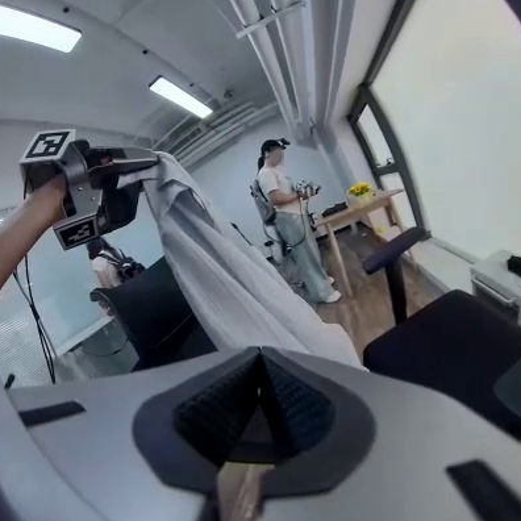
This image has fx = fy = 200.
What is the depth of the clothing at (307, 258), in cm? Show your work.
Actual span ≈ 84.0 cm
Opposite edges: (287, 214), (325, 296)
Apparent span = √((325 − 287)² + (296 − 214)²) = 90 px
Depth = focal length × actual span ÷ apparent span = 200 × 84.0 ÷ 90 = 186.7 cm
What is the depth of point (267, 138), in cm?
363.5
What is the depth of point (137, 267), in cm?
158.0
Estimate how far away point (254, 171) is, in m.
3.891
